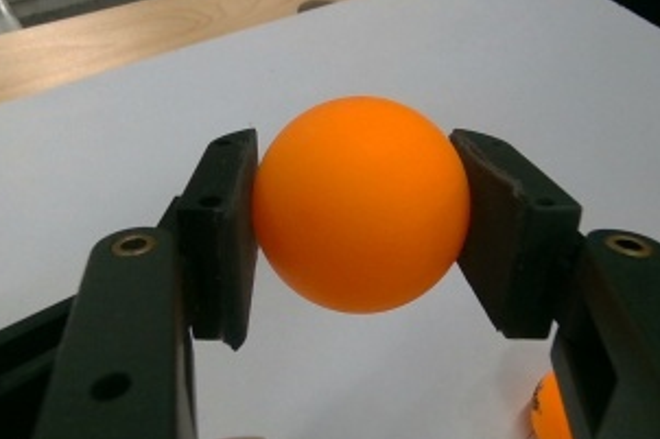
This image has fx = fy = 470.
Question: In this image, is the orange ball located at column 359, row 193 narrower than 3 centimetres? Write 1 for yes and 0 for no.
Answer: 0

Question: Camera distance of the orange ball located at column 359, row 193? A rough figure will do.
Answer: 9 centimetres

